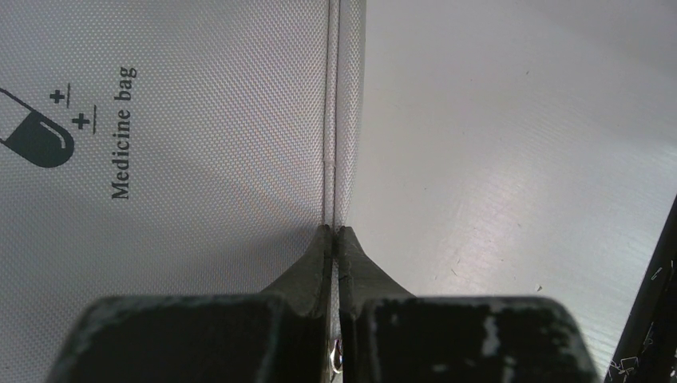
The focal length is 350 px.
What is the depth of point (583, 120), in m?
0.247
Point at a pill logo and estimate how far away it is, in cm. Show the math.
Location: (33, 136)
Edge pixels: (15, 152), (41, 113)
Size in the image = √((41 - 15)² + (152 - 113)²) = 47 px
Physical size ≈ 2.0 cm
Distance from the camera = focal length · physical size / size in the image = 350 · 2.0 / 47 = 14.9 cm
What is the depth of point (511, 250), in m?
0.240
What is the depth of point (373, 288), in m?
0.082
